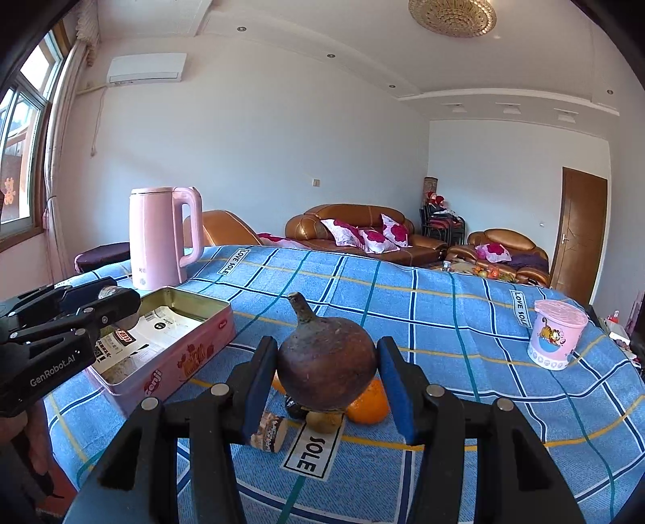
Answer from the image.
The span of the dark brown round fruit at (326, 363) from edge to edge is 4.4 cm.
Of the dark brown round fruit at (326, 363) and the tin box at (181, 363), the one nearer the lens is the dark brown round fruit.
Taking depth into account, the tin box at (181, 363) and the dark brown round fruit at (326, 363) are 19.7 cm apart.
